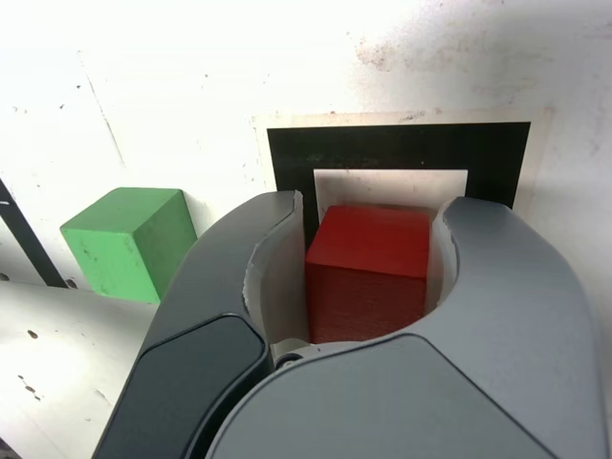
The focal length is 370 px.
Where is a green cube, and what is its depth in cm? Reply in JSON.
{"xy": [130, 239], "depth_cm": 15.5}
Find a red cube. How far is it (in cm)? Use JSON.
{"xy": [368, 252], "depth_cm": 12.5}
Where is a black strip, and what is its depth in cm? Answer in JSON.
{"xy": [36, 248], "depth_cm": 24.4}
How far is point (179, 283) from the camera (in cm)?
8.4
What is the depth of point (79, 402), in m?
0.371
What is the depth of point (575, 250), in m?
0.149
